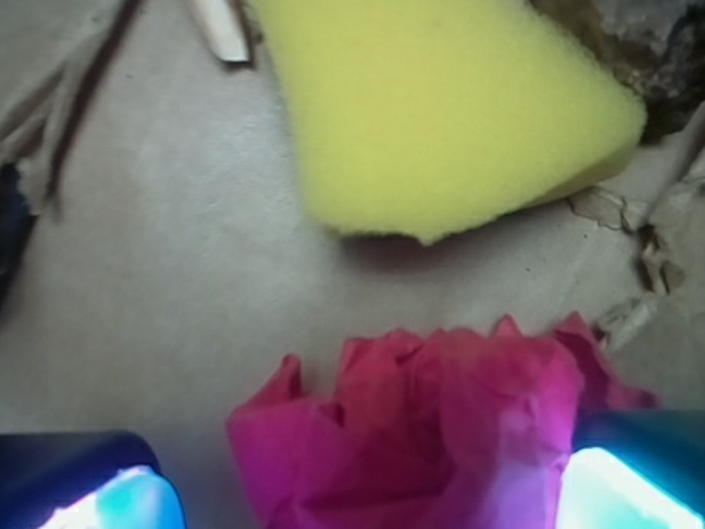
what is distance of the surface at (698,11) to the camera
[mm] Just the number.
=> 60
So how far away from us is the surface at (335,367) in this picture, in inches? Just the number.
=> 3.6
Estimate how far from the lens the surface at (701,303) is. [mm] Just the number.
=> 89
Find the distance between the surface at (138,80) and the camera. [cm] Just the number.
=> 9.3
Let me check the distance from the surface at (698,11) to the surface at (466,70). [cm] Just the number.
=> 2.9
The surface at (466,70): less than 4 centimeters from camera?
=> no
